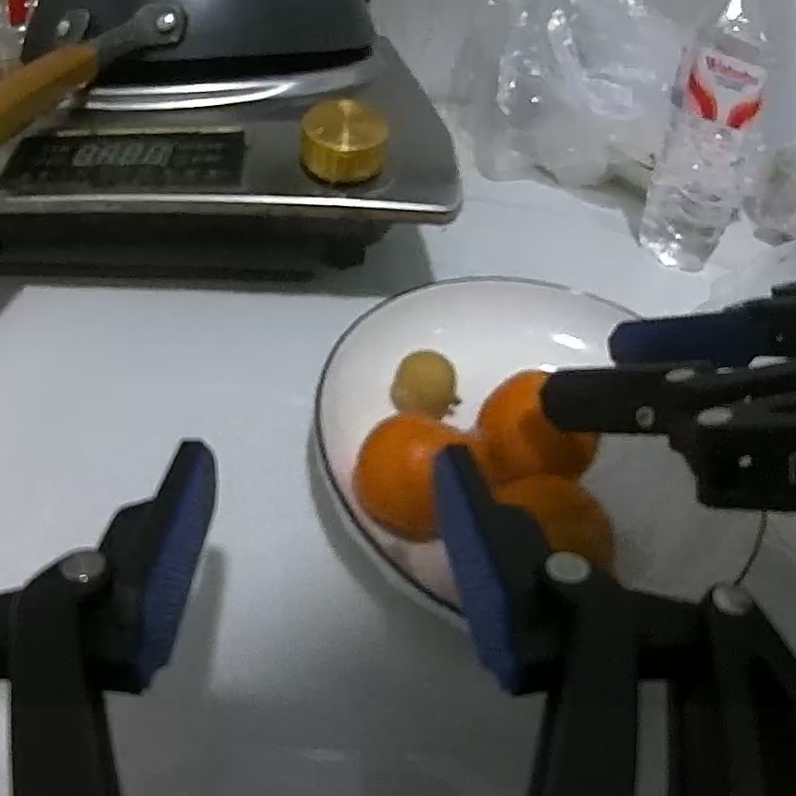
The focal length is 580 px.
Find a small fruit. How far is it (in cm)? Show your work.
Pixel: (424, 388)
Edge pixels: (395, 377), (456, 389)
Apparent size = sqrt((456 - 395)**2 + (389 - 377)**2) = 62 px
Real size ~ 2.4 cm
Depth = focal length * real size / apparent size = 580 * 2.4 / 62 = 22.5 cm
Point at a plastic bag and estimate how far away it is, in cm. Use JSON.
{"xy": [565, 70], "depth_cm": 37.3}
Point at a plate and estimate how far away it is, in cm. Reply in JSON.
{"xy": [497, 329], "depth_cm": 25.2}
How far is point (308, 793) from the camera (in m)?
0.11
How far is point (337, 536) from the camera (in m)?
0.18
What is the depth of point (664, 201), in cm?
33.7
